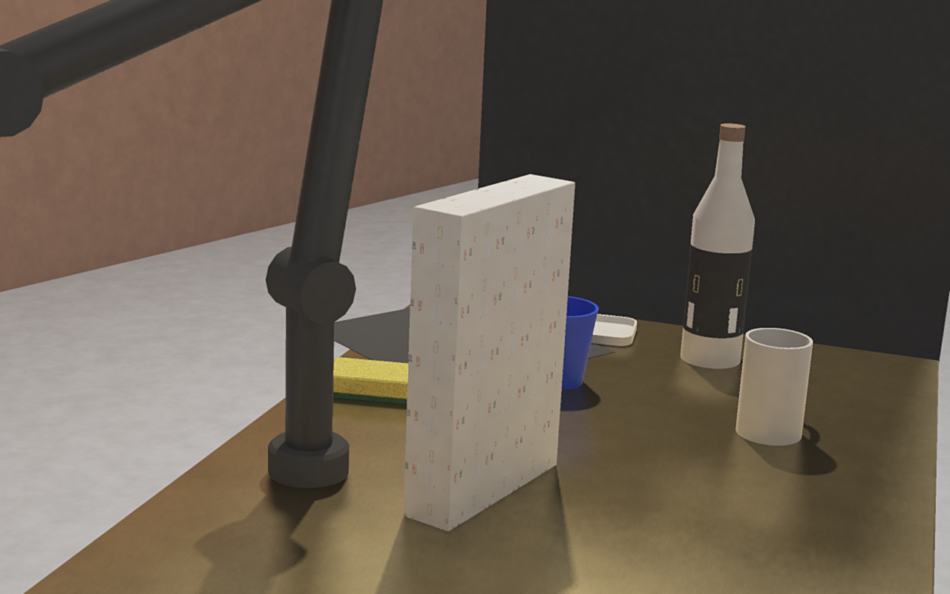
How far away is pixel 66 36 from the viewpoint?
3.353 feet

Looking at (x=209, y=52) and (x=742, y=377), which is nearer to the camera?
(x=742, y=377)

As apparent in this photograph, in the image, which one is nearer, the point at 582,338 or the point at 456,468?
the point at 456,468

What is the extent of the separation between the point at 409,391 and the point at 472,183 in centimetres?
482.1

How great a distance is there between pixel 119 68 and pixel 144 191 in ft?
1.383

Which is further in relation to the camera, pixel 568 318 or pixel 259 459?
pixel 568 318

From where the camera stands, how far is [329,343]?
52.66 inches

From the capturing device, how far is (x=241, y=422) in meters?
3.327

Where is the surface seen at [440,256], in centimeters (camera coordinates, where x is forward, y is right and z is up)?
(121.7, -3.0, 3.5)

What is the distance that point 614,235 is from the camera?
86.02 inches

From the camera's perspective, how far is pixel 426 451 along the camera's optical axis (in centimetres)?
127.4

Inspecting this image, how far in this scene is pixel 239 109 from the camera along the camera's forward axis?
4899mm

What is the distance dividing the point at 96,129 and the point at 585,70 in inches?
104.90

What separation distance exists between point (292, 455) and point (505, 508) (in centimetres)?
21.2

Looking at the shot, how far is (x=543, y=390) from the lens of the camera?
1.382 m

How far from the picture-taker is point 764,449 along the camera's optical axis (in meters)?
1.504

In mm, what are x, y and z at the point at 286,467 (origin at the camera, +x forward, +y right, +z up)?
(1348, -183, -165)
